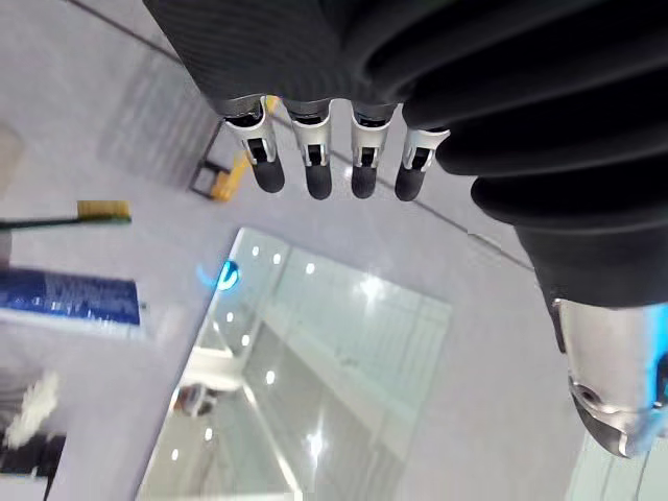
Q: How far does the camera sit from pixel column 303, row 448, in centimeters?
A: Roughly 62 centimeters.
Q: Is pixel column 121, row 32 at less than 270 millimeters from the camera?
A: no
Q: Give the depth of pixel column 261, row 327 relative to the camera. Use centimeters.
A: Close to 55 centimeters.
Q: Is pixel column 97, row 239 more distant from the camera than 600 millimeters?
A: no
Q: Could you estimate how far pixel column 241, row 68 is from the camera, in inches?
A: The depth is 3 inches.
